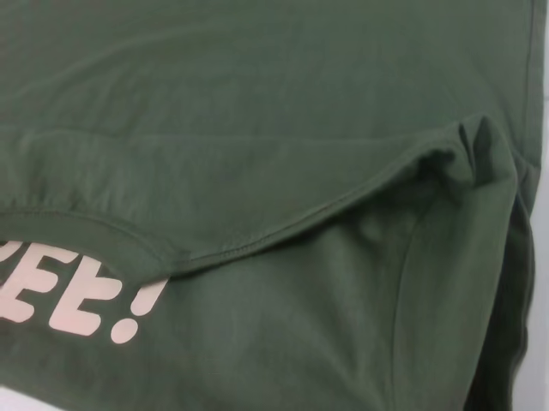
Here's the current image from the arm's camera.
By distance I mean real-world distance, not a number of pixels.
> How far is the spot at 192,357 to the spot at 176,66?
around 23.0 centimeters
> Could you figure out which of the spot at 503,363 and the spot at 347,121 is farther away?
the spot at 347,121
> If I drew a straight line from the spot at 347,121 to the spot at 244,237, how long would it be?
around 9.6 centimeters
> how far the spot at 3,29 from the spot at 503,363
around 50.4 centimeters
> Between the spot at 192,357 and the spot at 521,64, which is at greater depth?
the spot at 521,64
